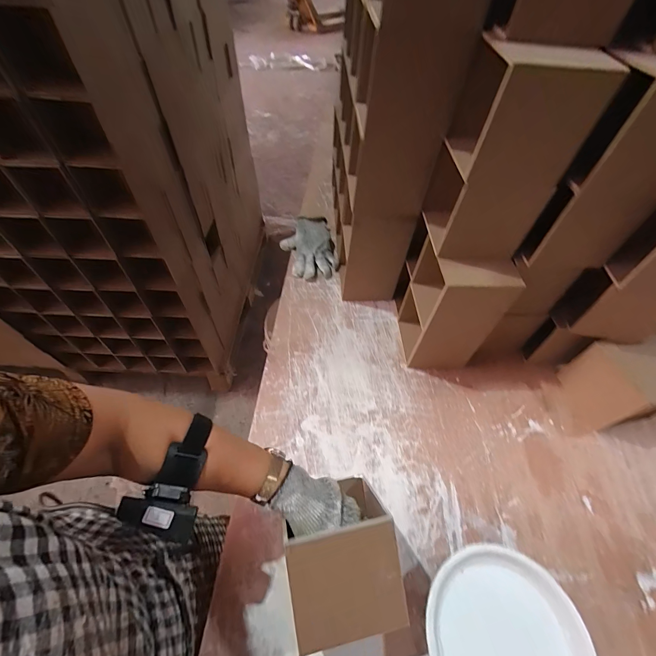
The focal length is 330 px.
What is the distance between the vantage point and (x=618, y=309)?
0.47 meters

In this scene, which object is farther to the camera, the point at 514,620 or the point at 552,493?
the point at 552,493

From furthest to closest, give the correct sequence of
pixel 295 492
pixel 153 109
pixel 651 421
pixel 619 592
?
pixel 153 109, pixel 651 421, pixel 619 592, pixel 295 492

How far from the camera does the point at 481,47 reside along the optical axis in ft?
1.15

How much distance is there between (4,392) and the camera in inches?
8.55

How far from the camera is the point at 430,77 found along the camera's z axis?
1.614 feet

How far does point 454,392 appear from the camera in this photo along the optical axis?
23.15 inches

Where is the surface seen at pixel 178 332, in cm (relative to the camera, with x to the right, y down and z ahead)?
(-48.0, 1.4, 105.9)

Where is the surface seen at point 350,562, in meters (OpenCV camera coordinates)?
(0.022, 0.228, 0.322)

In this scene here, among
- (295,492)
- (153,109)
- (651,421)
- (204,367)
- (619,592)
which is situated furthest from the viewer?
(204,367)

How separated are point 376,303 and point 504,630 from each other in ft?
1.70

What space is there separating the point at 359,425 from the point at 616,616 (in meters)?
0.39

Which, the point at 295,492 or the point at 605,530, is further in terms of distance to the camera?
the point at 605,530

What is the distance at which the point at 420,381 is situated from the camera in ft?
1.96

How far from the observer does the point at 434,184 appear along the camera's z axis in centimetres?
48.7

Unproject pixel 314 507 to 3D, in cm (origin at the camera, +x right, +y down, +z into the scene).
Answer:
(-1.4, 19.1, 35.3)

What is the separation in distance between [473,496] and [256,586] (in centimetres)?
32.2

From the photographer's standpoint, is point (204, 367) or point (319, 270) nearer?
point (319, 270)

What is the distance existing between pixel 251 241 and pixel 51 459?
158.3 cm

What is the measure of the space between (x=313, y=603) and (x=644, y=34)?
2.106 feet

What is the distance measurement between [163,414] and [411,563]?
14.59 inches

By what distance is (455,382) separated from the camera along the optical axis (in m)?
0.60

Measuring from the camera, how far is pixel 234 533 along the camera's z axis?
0.44 meters
